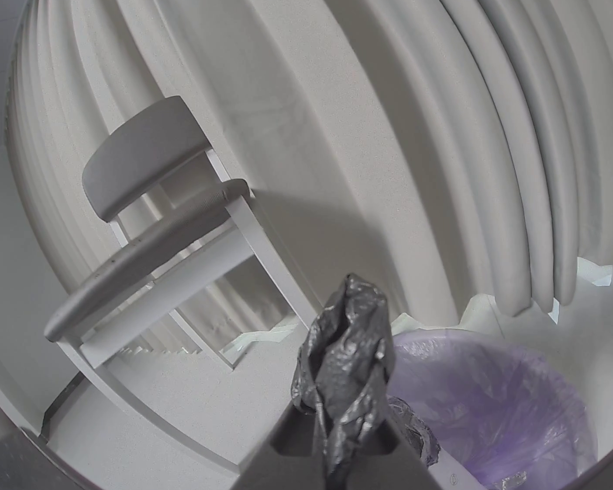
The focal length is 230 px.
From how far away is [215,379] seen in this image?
0.678m

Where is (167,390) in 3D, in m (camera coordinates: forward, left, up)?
(0.757, 0.593, -0.591)

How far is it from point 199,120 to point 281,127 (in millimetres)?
279

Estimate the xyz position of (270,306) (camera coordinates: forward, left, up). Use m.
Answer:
(0.732, 0.121, -0.201)

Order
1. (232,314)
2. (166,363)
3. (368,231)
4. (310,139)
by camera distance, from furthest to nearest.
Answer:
(166,363), (232,314), (368,231), (310,139)

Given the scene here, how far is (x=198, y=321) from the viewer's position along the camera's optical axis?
76.0 centimetres

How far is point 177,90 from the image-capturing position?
492 mm

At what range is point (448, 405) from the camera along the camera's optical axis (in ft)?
0.509

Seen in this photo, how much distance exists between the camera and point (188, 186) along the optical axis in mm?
610

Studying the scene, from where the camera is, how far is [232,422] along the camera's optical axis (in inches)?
18.69

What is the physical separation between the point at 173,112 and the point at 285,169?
416mm

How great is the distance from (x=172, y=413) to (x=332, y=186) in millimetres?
892

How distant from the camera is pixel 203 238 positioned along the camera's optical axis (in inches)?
10.53

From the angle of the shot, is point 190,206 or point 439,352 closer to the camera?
point 439,352

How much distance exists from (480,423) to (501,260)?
271 millimetres

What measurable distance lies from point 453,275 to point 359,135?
0.289 metres

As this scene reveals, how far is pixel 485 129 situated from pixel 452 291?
0.272 meters

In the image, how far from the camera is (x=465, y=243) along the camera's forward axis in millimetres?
364

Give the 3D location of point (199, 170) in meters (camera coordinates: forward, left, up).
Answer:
(0.611, 0.311, 0.215)

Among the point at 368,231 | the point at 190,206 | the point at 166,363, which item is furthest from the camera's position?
the point at 166,363

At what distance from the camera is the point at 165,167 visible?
0.539 meters
